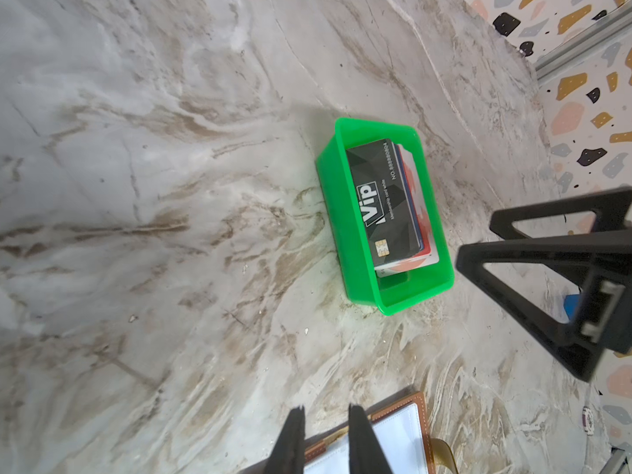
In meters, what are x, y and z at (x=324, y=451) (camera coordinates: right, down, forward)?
(0.006, 0.136, 0.188)

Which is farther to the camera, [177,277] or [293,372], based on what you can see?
[293,372]

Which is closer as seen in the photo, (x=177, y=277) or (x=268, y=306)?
(x=177, y=277)

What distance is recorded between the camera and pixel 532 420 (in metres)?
0.342

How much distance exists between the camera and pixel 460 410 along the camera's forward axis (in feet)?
0.895

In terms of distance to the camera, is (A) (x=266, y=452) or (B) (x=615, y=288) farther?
(A) (x=266, y=452)

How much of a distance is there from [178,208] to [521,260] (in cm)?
19.1

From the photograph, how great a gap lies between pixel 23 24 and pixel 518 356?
0.505m

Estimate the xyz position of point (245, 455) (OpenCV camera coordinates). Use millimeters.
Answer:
(-41, 119, 163)

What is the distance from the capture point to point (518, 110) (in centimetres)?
51.6

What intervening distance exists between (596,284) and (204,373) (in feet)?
0.653

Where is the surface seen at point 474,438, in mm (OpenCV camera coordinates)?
(160, 190, 275)

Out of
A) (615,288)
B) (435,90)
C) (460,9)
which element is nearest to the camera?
(615,288)

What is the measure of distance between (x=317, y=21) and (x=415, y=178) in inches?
6.26

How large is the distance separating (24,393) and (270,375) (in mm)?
113

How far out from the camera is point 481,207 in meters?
0.376

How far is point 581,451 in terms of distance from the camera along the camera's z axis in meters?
0.402

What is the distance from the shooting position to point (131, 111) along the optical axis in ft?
0.574

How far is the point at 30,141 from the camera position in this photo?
0.485 feet

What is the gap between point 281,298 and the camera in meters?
0.198

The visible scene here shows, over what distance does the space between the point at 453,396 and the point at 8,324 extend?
1.056 ft

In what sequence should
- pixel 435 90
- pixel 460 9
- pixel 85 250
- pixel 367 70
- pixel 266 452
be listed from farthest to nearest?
pixel 460 9, pixel 435 90, pixel 367 70, pixel 266 452, pixel 85 250

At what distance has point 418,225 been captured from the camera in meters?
0.229
